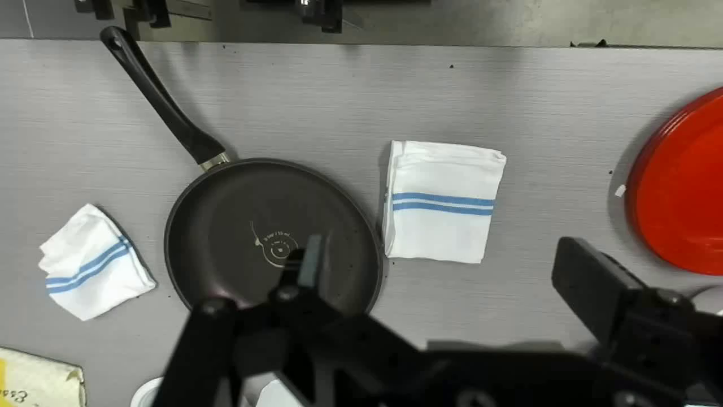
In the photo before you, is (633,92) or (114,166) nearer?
(633,92)

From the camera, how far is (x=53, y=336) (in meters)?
0.741

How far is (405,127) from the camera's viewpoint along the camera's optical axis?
0.551m

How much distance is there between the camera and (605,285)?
13.0 cm

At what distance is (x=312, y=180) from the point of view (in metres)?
0.576

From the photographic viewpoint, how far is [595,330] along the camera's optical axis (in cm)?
13.6

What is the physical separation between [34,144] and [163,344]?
1.239ft

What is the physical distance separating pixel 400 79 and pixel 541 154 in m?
0.212

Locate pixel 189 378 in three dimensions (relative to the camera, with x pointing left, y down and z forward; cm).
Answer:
(3.4, 3.4, 8.2)

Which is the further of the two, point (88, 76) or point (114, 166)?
point (114, 166)

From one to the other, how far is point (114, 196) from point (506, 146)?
1.888 feet

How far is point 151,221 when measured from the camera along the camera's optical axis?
638mm

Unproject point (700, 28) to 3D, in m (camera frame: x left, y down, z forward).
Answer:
(-0.553, -0.290, 0.679)

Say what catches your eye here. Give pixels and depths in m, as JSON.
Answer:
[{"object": "dark round pan", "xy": [226, 215], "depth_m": 0.624}, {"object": "red dish", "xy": [686, 186], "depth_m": 0.535}]

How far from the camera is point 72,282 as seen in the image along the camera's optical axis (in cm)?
63.6

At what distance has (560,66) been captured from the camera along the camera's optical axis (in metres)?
0.510

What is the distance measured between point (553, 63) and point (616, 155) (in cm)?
15.1

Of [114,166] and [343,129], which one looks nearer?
[343,129]
